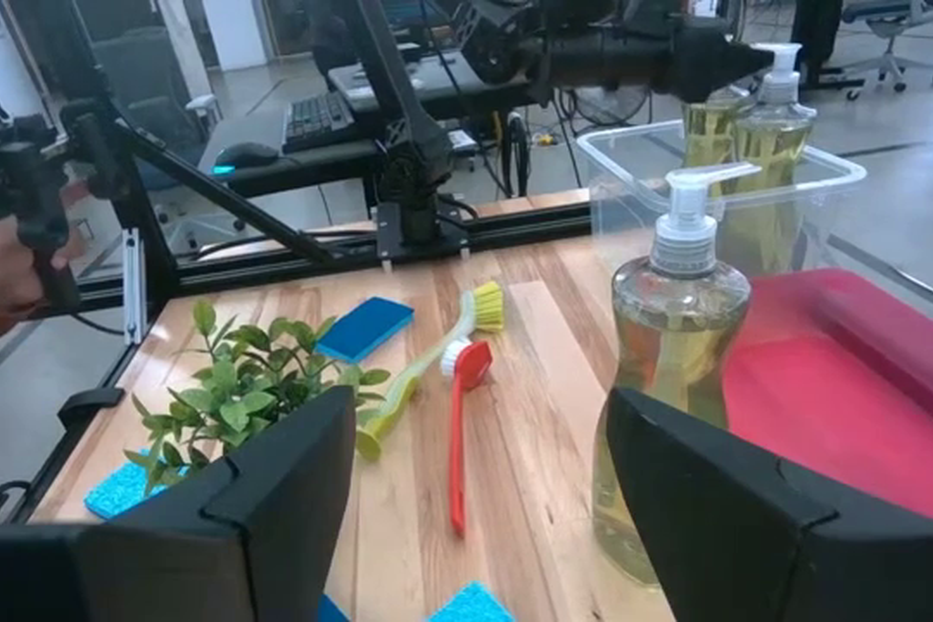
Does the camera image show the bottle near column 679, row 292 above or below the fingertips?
The bottle near column 679, row 292 appears above the fingertips in the camera image.

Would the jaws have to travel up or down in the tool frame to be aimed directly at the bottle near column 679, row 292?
Go down.

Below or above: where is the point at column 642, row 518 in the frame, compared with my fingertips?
In the frame, the point at column 642, row 518 is below the fingertips.

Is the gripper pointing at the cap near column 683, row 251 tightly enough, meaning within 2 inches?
nope

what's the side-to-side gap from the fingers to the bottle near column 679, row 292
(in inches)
4.2 inches to the right, approximately.

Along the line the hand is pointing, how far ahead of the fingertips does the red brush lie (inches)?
Roughly 15.0 inches.

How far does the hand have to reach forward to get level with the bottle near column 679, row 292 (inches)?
5.9 inches from the fingertips.

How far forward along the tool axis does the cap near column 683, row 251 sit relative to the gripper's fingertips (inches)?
About 6.0 inches, forward only.

